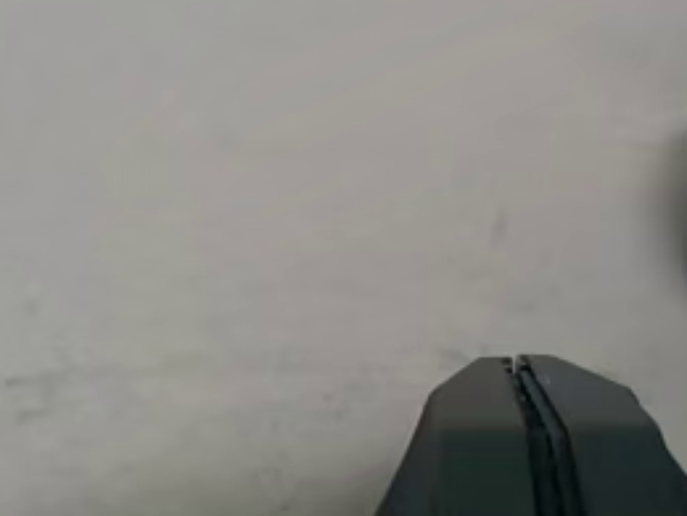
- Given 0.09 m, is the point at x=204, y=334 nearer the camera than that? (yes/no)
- No
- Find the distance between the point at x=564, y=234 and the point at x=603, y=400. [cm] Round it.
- Approximately 11 cm
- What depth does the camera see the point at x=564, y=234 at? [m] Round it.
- Approximately 0.19 m
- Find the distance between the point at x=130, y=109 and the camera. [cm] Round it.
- Approximately 22 cm
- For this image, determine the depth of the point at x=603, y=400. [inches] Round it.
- Approximately 3 in
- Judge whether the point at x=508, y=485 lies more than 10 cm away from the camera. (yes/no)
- No
